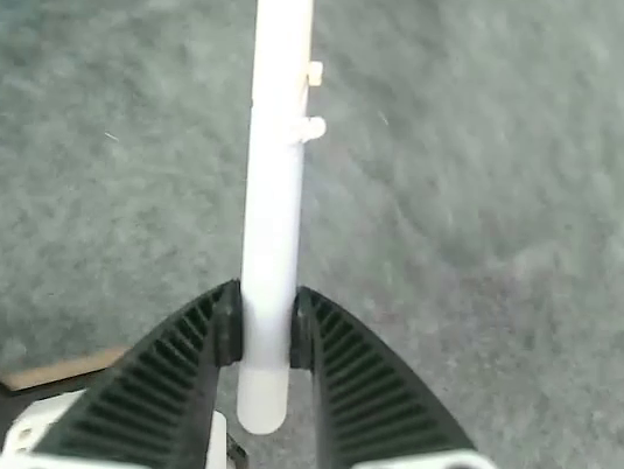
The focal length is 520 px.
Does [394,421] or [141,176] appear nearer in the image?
[394,421]

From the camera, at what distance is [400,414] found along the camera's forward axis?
0.299 ft

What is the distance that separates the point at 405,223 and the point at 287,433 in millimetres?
113

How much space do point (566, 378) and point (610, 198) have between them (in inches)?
3.59

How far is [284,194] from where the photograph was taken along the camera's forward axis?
0.12m

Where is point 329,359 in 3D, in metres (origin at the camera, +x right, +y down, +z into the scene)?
(0.004, 0.026, 0.109)

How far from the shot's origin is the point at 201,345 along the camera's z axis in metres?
0.11

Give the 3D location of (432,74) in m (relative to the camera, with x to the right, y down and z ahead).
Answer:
(0.053, -0.071, 0.231)

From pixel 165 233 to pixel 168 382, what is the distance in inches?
5.52

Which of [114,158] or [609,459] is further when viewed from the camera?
[609,459]

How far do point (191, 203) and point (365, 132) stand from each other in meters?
0.08

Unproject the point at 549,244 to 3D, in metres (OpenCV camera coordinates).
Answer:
(0.113, 0.005, 0.254)

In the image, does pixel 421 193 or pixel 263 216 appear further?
pixel 421 193

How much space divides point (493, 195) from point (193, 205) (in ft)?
0.45

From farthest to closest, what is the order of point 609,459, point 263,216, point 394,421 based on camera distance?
point 609,459 > point 263,216 > point 394,421

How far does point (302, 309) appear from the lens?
12.6cm

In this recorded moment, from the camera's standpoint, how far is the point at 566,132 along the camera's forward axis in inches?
9.63

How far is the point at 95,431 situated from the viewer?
84mm

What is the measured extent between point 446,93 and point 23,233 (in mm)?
193

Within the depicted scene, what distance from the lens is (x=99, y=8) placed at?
0.21 m

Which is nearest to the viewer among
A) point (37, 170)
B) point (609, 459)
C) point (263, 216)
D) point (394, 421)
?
point (394, 421)

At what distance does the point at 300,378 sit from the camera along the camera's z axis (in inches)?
9.81

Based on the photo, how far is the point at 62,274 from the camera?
22.8 cm
